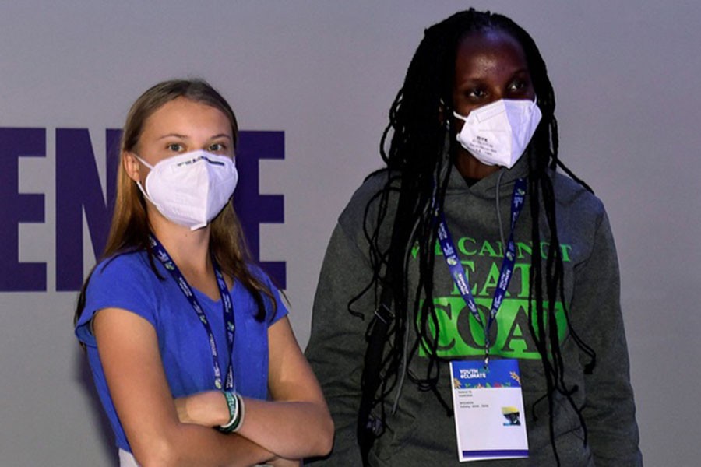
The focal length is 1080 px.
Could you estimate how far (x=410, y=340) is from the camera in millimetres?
2322

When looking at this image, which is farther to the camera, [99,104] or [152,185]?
[99,104]

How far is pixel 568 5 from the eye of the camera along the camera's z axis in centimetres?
434

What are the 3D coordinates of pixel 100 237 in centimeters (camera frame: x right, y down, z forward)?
(-92, 2, 398)

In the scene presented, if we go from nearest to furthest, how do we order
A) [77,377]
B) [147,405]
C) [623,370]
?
1. [147,405]
2. [623,370]
3. [77,377]

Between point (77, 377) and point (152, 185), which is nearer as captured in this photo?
point (152, 185)

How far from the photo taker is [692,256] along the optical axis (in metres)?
4.38

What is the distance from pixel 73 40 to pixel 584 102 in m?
2.01

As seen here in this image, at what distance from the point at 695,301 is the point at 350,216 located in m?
2.39

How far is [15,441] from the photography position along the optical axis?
155 inches

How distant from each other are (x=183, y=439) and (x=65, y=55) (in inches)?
92.4

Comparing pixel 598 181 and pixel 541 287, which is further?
pixel 598 181

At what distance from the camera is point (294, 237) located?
13.6 feet

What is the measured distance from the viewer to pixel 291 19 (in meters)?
4.15

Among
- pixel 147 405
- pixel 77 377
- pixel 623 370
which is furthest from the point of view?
pixel 77 377

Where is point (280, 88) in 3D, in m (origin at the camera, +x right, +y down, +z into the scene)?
(-0.27, -0.56, 4.14)

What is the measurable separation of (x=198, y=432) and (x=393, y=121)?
928mm

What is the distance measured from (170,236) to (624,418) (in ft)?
3.57

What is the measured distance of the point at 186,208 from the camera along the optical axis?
7.34ft

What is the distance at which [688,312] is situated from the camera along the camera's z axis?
4375mm

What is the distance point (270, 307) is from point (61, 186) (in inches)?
74.1

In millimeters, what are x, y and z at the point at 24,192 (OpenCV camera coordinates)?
(-1188, -149, 3943)

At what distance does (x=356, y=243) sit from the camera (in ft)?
7.98
